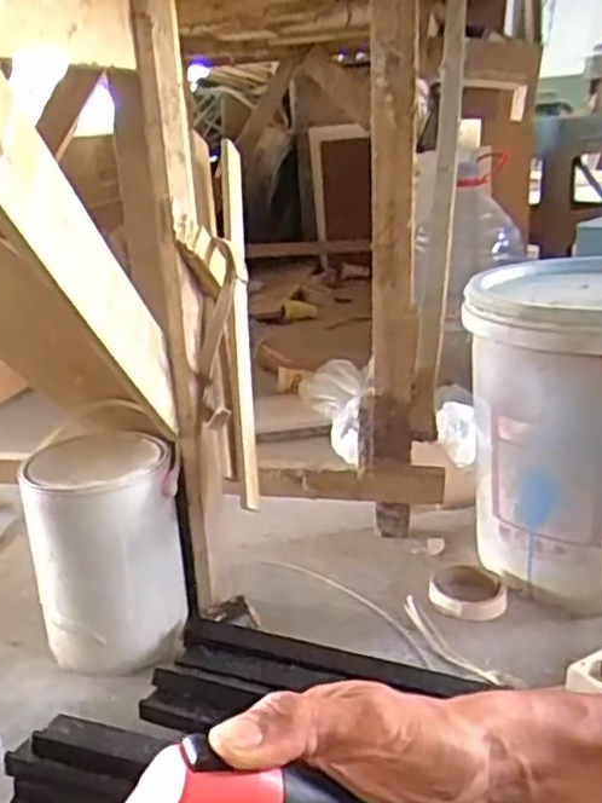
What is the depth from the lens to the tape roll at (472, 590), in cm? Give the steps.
Edge pixels: (428, 593), (507, 593)
Real size across the line of sight ~ 9.9 cm
Apparent size = 507 - 428 = 79 px
Focal length ~ 810 px
Depth = focal length * real size / apparent size = 810 * 9.9 / 79 = 101.5 cm
